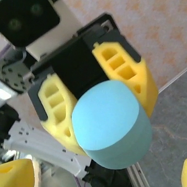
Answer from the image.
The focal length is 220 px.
Q1. Figure out the three-component gripper-frame offset to the case at pixel (111, 123). Roughly is fine. Answer in a sentence.
A1. Expressed in the hand's own frame, the displacement to the case at pixel (111, 123) is 2 millimetres to the right, 7 millimetres up and 24 millimetres forward.

